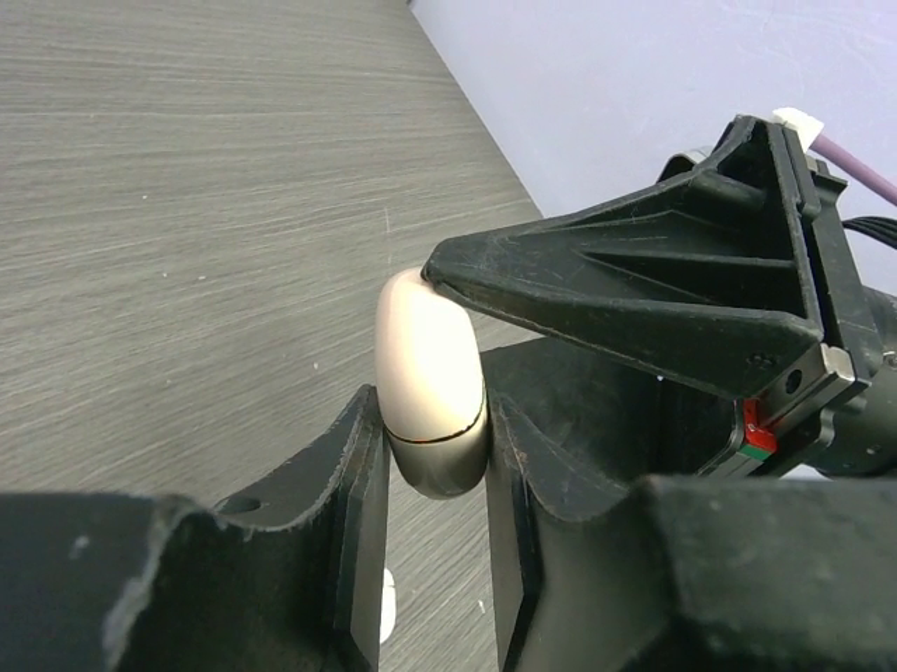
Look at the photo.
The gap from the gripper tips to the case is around 1.6 inches.
